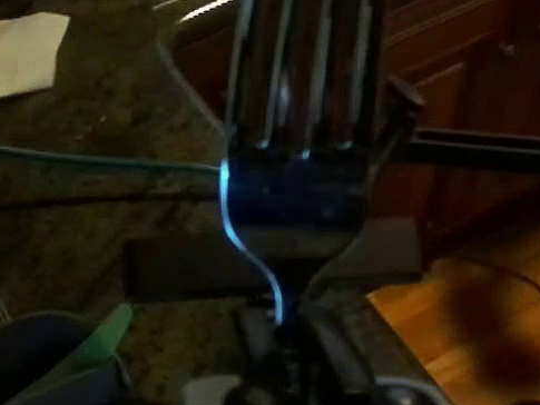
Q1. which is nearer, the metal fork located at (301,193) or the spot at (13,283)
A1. the metal fork located at (301,193)

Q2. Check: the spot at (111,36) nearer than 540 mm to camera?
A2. no

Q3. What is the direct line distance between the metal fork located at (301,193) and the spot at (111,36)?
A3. 773 mm

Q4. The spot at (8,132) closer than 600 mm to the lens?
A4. no

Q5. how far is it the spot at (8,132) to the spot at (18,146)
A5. 22 mm

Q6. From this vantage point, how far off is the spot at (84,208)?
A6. 738 mm

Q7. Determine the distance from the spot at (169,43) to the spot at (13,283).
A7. 338 mm

